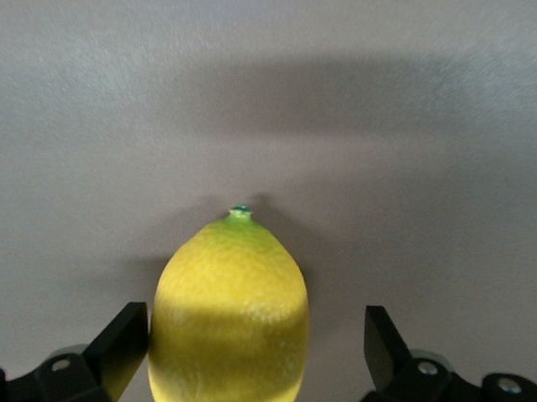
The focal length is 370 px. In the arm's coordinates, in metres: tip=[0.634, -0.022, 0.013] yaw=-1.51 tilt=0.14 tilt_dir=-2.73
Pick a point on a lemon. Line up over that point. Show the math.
Lemon: at (229, 324)
Where the gripper would land: (256, 322)
Error right in the image ~ -0.008 m
Error up in the image ~ 0.024 m
Image right, in the arm's axes = (cos(yaw), sin(yaw)) = (cos(-1.51), sin(-1.51)) = (0.061, -0.998)
Image up, in the arm's axes = (-sin(yaw), cos(yaw)) = (0.998, 0.061)
Move = error right * image right + error up * image up = -0.008 * (0.061, -0.998) + 0.024 * (0.998, 0.061) = (0.023, 0.009) m
New position = tip + move = (0.634, -0.022) + (0.023, 0.009) = (0.657, -0.013) m
Distance to move = sqrt(0.023**2 + 0.009**2) = 0.025 m
Lined up to begin with (within 0.02 m)? 0.025 >= 0.02, so no
